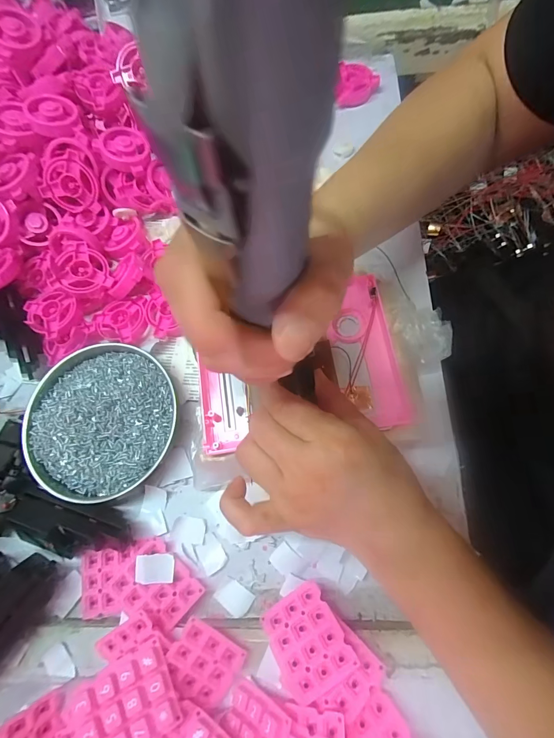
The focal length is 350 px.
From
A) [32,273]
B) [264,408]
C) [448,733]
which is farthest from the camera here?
[32,273]

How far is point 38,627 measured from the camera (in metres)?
0.278

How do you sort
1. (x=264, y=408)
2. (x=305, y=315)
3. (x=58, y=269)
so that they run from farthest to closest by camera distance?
(x=58, y=269) → (x=264, y=408) → (x=305, y=315)

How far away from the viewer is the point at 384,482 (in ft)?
0.641

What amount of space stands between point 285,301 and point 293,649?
251 millimetres

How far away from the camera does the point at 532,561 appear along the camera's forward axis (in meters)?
0.317

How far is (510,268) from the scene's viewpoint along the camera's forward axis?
37.7cm

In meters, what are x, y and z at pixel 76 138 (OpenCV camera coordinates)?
(-0.200, -0.230, 0.349)

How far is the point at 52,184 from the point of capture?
0.349m

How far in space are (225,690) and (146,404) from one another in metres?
0.226

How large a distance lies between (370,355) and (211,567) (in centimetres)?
22.1

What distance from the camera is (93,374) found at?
1.075 feet

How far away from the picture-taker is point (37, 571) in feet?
0.878

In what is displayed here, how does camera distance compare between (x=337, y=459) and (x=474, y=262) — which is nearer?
(x=337, y=459)

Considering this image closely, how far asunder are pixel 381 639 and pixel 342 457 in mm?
167

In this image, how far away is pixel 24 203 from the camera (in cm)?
35.0

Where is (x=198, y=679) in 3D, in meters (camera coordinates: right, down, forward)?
(-0.055, 0.220, 0.248)

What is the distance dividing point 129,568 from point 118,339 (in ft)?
0.647

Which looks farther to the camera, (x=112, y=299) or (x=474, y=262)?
(x=474, y=262)

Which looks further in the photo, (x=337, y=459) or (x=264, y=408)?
(x=264, y=408)

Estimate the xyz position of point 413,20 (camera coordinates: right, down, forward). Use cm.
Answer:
(16.6, -42.4, 42.6)

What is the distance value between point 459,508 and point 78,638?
0.322m

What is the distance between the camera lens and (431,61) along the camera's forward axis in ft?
1.445
